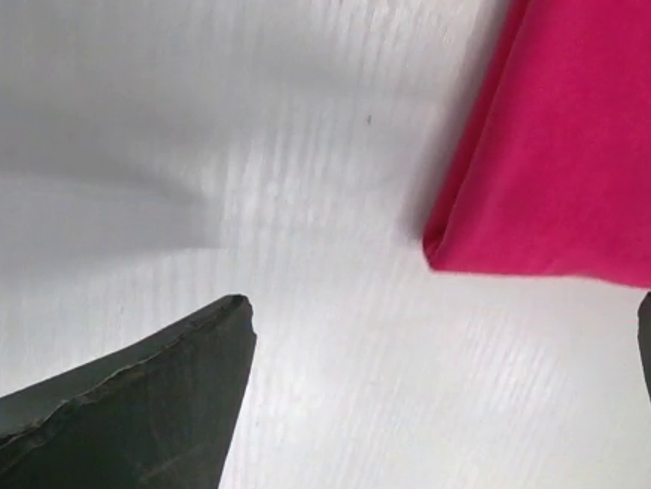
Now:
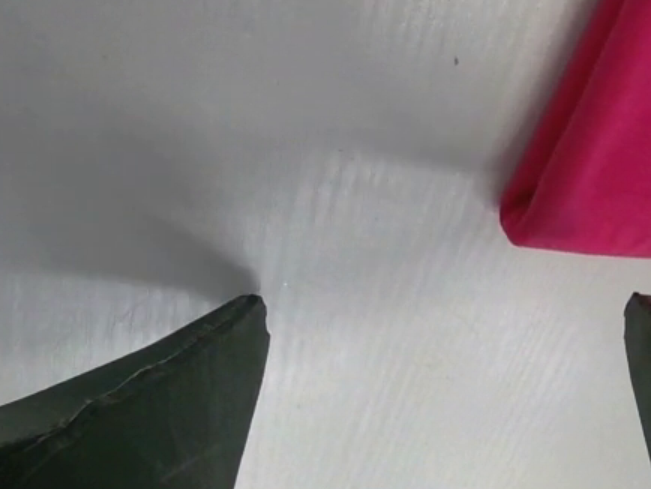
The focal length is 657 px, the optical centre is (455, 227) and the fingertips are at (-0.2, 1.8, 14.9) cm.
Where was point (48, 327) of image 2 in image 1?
[29, 343]
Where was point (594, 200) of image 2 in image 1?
[500, 229]
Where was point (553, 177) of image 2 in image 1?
[461, 212]
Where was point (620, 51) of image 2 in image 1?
[507, 104]
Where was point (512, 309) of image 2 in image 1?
[445, 330]
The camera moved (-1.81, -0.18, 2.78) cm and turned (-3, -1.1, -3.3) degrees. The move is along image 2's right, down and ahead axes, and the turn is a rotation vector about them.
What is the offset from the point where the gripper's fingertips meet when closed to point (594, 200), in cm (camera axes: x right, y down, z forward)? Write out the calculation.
Same point in image 1: (500, 229)
Lens distortion: small
With the camera's turn undone = (500, 229) rotated by (3, 1.1, 3.3) degrees = (514, 198)
Parallax in x = 514 - 594 = -80 px
Pixels from centre = 514 - 455 = 59 px
Depth = (focal length * move right - pixels from centre * move ahead) / parallax = (657 * (-1.81) - 59 * 2.78) / (-80) = (-1189.17 - 164.02) / (-80) = -1353.19 / (-80) = 16.9 cm
Right of the camera = (x - centre x) * depth / focal length = (594 - 455) * 16.9 / 657 = 3.6 cm
Down from the camera = (y - centre y) * depth / focal length = (200 - 227) * 16.9 / 657 = -0.7 cm
Offset = (right, down, depth) - fingertips = (3.6, -0.7, 16.9) - (-0.2, 1.8, 14.9) = (3.8, -2.5, 2.0) cm
Would closing now pinch that exact spot? no
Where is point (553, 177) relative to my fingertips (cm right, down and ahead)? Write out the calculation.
Same point in image 1: (461, 212)
Lens distortion: small
With the camera's turn undone = (461, 212) rotated by (3, 1.1, 3.3) degrees = (475, 178)
Parallax in x = 475 - 553 = -78 px
Pixels from centre = 475 - 455 = 20 px
Depth = (focal length * move right - pixels from centre * move ahead) / parallax = (657 * (-1.81) - 20 * 2.78) / (-78) = (-1189.17 - 55.6) / (-78) = -1244.77 / (-78) = 16.0 cm
Right of the camera = (x - centre x) * depth / focal length = (553 - 455) * 16.0 / 657 = 2.4 cm
Down from the camera = (y - centre y) * depth / focal length = (177 - 227) * 16.0 / 657 = -1.2 cm
Offset = (right, down, depth) - fingertips = (2.4, -1.2, 16.0) - (-0.2, 1.8, 14.9) = (2.6, -3.0, 1.1) cm
Would closing now pinch that exact spot? no
